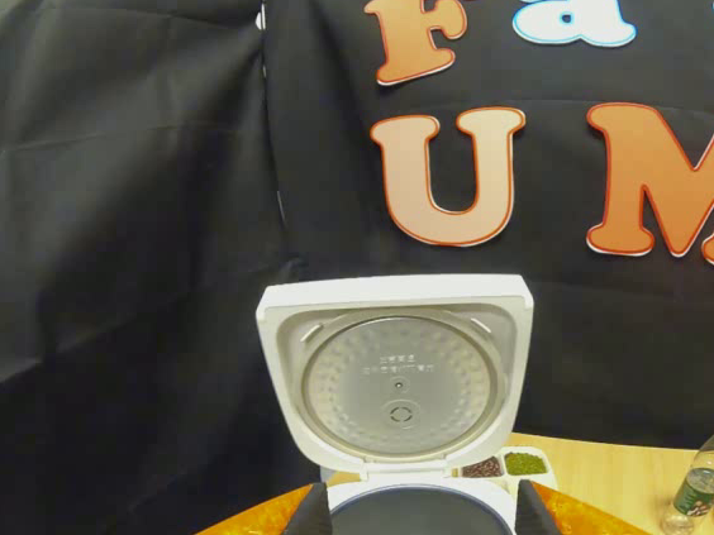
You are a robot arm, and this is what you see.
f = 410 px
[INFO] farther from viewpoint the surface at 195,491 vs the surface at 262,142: surface at 262,142
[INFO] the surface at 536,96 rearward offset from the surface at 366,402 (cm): 25.7
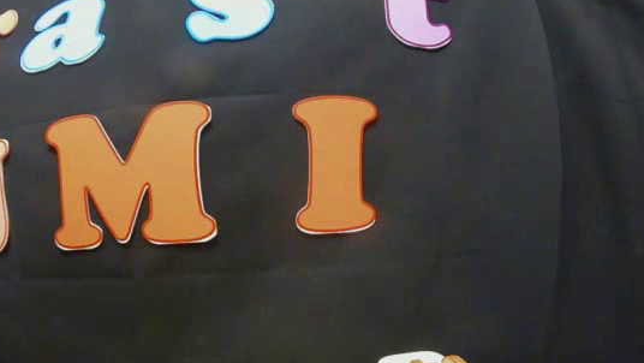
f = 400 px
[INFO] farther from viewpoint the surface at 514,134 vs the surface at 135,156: surface at 514,134
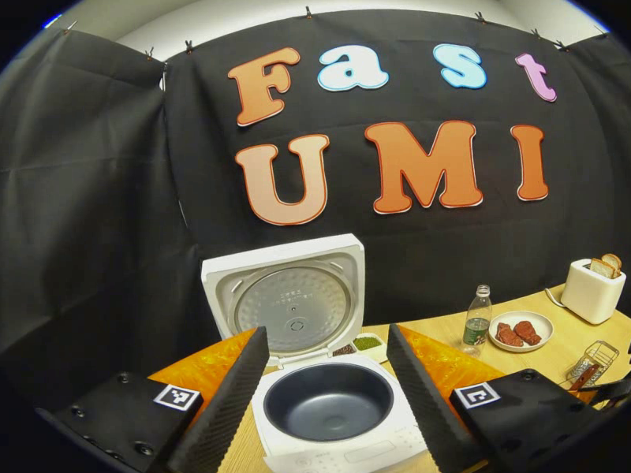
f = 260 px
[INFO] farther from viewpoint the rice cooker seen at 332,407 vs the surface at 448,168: surface at 448,168
